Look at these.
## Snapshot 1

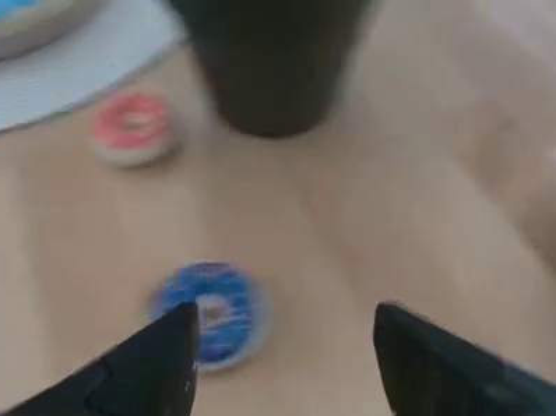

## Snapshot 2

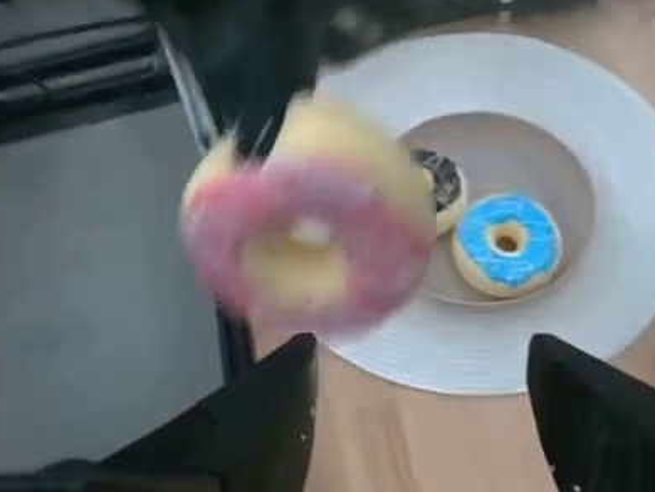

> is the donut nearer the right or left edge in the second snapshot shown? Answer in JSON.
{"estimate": "right"}
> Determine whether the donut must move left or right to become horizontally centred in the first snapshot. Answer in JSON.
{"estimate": "right"}
